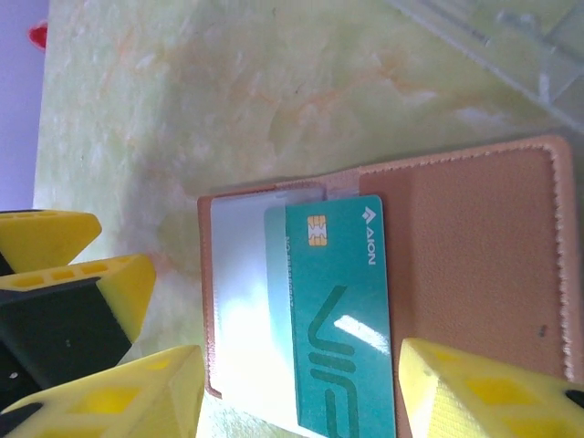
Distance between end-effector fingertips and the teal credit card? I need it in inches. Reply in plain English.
Estimated at 1.5 in.
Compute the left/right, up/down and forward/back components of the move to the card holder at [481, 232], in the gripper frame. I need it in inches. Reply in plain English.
It's 2.1 in right, 1.0 in up and 0.9 in forward.
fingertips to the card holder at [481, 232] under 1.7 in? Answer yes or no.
no
